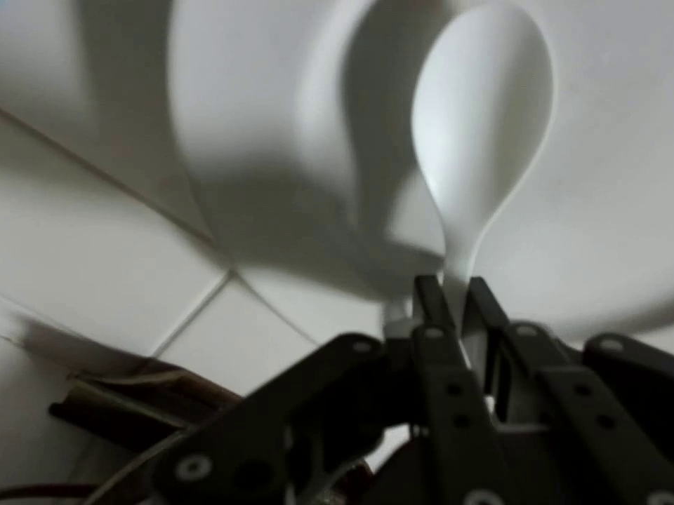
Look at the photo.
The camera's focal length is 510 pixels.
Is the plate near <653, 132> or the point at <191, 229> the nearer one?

It looks like the plate near <653, 132> is nearer.

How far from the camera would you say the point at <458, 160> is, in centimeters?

I'd estimate 14.1 centimeters.

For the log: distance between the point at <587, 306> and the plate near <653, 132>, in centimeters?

~6.5 centimeters

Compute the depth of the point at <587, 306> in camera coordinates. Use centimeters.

Depth: 17.2 centimeters.

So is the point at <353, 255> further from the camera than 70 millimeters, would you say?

yep

